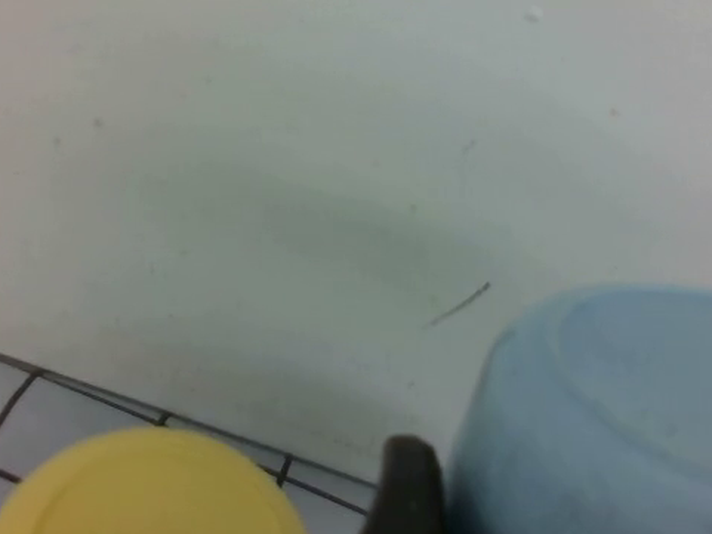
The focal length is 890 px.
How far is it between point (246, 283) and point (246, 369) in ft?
0.117

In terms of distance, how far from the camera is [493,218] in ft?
0.724

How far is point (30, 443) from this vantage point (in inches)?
10.86

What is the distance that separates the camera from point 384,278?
0.788 feet

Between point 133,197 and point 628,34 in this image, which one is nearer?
point 628,34

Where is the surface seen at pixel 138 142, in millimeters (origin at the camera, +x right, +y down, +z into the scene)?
(-55, -32, 225)

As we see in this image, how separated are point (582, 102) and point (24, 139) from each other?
140 mm

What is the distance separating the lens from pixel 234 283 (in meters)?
0.252

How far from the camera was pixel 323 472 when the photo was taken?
0.956ft

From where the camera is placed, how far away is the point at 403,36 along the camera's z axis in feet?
0.631

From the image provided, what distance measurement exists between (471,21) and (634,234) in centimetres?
6.8

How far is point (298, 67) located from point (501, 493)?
12.8 centimetres

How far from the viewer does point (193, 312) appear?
0.867 feet

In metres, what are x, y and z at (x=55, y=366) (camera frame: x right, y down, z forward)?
(-0.099, 0.033, 0.293)

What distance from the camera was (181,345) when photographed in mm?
275

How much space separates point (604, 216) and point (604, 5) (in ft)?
0.175

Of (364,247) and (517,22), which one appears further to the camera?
(364,247)

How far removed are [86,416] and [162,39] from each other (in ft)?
0.451

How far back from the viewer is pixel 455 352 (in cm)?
25.1

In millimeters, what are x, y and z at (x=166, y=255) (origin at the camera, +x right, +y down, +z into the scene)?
(-53, -3, 250)
